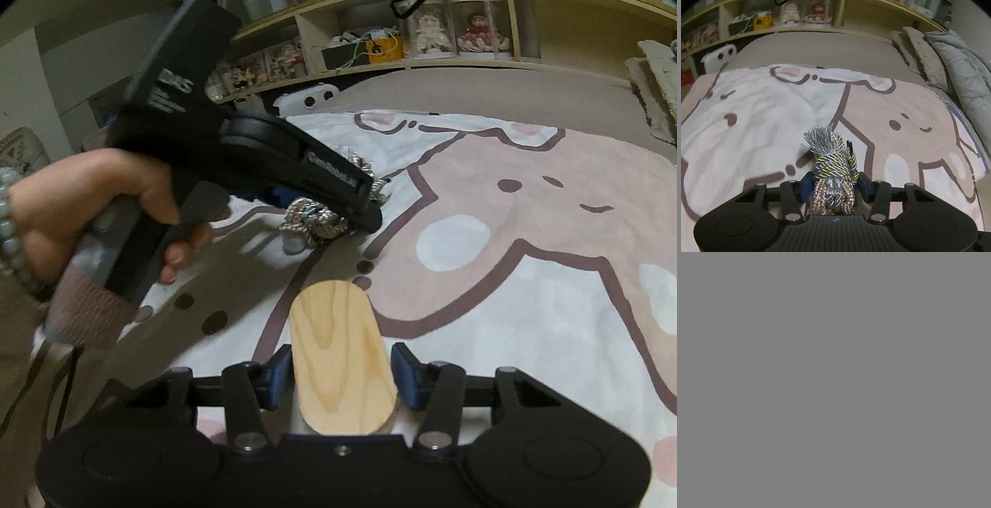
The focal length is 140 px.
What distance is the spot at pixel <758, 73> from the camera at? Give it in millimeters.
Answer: 259 millimetres.
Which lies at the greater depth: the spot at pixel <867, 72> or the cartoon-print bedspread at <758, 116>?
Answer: The spot at pixel <867, 72>.
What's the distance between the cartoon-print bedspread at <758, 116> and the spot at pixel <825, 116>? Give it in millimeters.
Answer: 106 millimetres.
